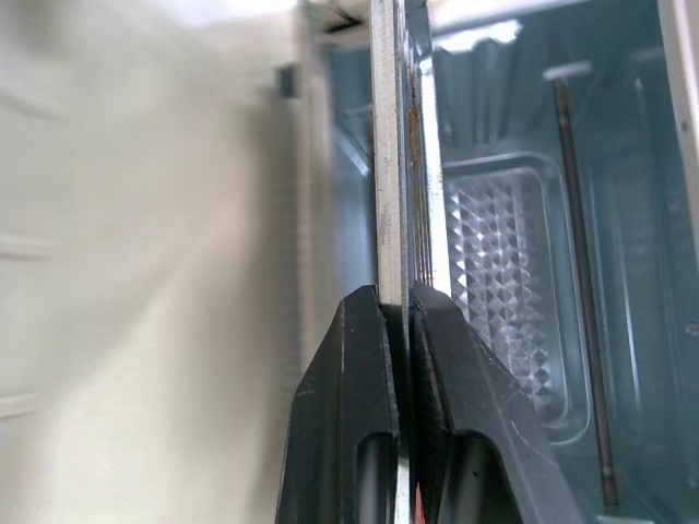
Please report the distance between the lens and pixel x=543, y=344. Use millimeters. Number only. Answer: 331
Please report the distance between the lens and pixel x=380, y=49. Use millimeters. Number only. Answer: 82
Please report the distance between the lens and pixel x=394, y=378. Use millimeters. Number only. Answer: 73
